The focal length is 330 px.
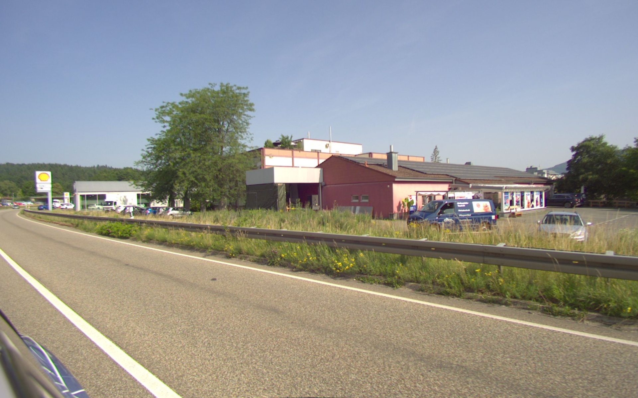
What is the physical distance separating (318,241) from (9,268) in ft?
25.0

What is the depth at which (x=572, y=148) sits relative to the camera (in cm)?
4849

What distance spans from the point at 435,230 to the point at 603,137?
4961 centimetres

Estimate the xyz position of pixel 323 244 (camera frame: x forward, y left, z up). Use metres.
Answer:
(7.44, -0.21, -1.02)

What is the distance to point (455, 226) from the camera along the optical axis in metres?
14.9

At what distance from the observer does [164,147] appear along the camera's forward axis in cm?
4980

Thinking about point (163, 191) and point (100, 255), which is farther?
point (163, 191)

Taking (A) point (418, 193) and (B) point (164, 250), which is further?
(A) point (418, 193)

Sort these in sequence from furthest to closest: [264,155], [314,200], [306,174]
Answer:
[264,155]
[314,200]
[306,174]

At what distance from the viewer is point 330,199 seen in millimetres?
34510

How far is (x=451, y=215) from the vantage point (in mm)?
17452

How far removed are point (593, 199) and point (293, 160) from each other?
1747 inches

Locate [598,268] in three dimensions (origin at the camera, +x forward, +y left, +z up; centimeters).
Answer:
(432, -371, -90)

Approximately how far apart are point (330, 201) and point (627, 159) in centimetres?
3846

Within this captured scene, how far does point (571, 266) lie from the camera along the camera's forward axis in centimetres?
452

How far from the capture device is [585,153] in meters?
47.3

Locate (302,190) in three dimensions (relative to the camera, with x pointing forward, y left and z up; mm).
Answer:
(38270, 1282, 776)

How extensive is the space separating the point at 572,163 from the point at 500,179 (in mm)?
18493

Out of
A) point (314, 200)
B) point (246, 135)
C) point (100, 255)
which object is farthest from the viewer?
point (246, 135)

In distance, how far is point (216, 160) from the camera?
123 feet

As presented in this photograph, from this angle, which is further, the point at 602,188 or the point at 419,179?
the point at 602,188

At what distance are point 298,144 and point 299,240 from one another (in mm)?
52826

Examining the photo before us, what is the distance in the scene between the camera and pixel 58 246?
42.7ft
